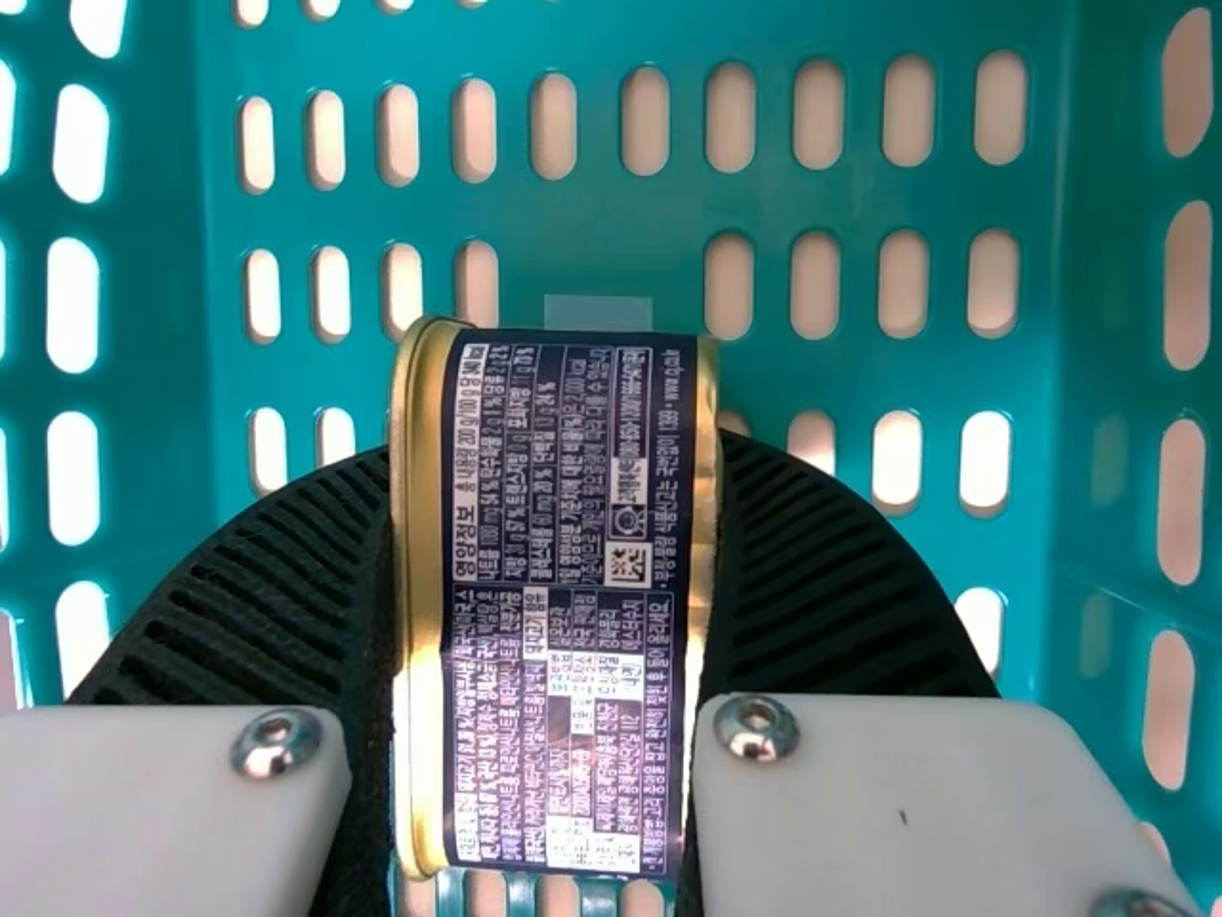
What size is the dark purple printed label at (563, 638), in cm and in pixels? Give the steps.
Physical size ≈ 8.5 cm
Edges: (558, 870), (571, 335)
Size in the image = √((571 - 558)² + (870 - 335)²) = 535 px
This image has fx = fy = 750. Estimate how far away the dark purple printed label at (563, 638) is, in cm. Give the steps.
Depth = focal length × physical size / size in the image = 750 × 8.5 / 535 = 11.9 cm
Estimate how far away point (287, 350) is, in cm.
17.7
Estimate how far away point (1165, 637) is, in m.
0.13
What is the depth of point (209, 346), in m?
0.18
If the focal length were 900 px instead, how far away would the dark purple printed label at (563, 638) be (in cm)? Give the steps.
Depth = focal length × physical size / size in the image = 900 × 8.5 / 535 = 14.3 cm
